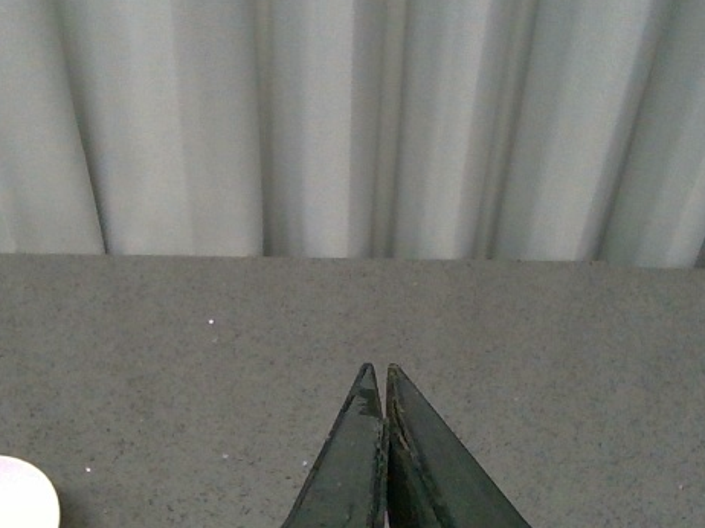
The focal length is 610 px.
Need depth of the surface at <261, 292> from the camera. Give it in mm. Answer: 610 mm
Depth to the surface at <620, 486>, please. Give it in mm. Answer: 442 mm
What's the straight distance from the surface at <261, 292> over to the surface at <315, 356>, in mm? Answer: 108 mm
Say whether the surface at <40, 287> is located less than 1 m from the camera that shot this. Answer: Yes
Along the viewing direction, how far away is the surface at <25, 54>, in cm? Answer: 52.4 cm
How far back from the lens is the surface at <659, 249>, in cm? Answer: 70.8 cm
